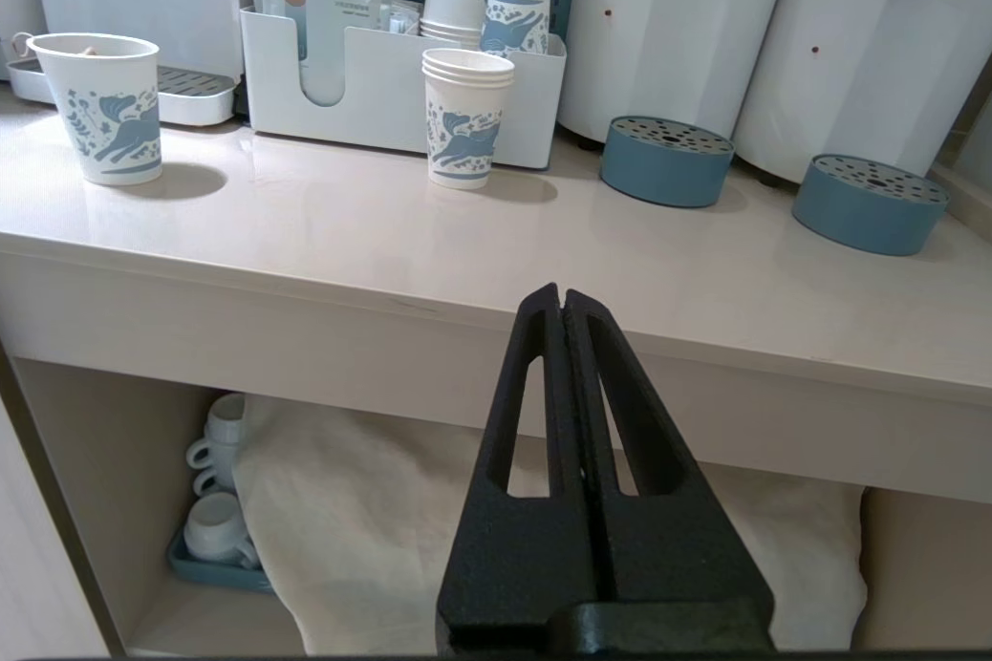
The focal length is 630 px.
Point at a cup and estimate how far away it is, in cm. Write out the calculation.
Position in the image: (216, 529)
Opposite edges: (202, 497), (226, 562)
Size in the image = sqrt((226 - 202)^2 + (562 - 497)^2) = 69 px
Physical size ≈ 8.0 cm
Depth = focal length * physical size / size in the image = 630 * 8.0 / 69 = 73.0 cm
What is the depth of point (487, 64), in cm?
50.8
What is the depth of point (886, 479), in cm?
43.7
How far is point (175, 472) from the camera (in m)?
0.71
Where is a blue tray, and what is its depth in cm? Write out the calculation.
Position in the image: (204, 572)
Opposite edges: (169, 548), (258, 592)
Size in the image = sqrt((258 - 169)^2 + (592 - 548)^2) = 99 px
Physical size ≈ 11.2 cm
Depth = focal length * physical size / size in the image = 630 * 11.2 / 99 = 71.3 cm
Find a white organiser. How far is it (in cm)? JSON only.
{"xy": [374, 118], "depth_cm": 56.5}
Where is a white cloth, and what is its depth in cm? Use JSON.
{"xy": [352, 477], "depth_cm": 67.9}
